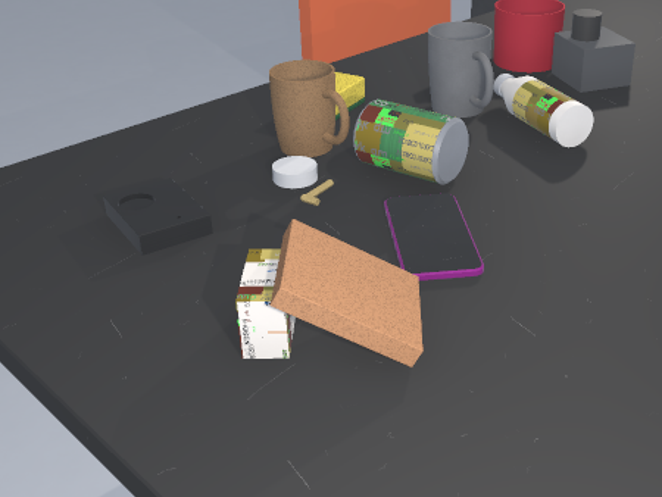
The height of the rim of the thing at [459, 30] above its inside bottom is 3.9 in.
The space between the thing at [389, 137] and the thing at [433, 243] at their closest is 0.8 in.
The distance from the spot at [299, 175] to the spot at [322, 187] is 1.2 in.
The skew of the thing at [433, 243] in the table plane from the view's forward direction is 3 deg.
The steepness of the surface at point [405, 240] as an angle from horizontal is 1 deg.
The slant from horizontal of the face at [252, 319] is 90 deg.
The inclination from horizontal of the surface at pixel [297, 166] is 1 deg.
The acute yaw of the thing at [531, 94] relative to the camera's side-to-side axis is 68 deg.
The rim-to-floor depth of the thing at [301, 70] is 3.7 in.
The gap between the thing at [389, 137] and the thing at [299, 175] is 1.8 in.
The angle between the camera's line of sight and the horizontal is 30 deg.
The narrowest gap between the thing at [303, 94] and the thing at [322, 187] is 2.4 in.
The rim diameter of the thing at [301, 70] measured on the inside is 2.7 in.
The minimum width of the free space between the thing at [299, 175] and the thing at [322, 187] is 0.6 in.
